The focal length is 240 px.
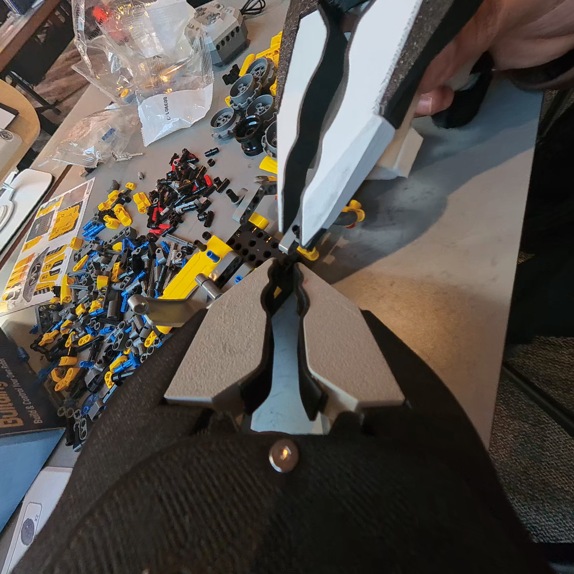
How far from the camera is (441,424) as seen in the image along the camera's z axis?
0.193ft

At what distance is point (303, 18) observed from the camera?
0.381 feet

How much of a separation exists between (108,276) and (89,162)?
0.174 m

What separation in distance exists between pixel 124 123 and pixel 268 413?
0.412m

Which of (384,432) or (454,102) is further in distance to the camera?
(454,102)

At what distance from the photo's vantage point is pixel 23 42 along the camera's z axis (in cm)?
110.7

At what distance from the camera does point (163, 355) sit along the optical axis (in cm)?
7.6

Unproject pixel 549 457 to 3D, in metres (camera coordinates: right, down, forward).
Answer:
(0.604, 0.393, 0.554)

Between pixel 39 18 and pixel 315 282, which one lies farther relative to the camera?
pixel 39 18

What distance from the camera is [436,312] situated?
5.28 inches

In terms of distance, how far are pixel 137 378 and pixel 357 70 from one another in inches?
5.27

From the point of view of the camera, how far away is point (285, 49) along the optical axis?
0.125 meters

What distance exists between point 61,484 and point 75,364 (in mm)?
93

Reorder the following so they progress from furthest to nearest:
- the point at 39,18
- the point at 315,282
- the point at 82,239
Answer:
the point at 39,18 → the point at 82,239 → the point at 315,282

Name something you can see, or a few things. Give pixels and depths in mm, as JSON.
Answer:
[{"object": "beam", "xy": [287, 242], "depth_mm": 142}, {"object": "model", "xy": [251, 245], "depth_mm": 169}]

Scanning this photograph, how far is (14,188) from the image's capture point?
451 millimetres

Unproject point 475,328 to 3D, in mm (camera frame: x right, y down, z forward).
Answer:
(98, 22, 125)

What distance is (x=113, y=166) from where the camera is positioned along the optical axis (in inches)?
13.58
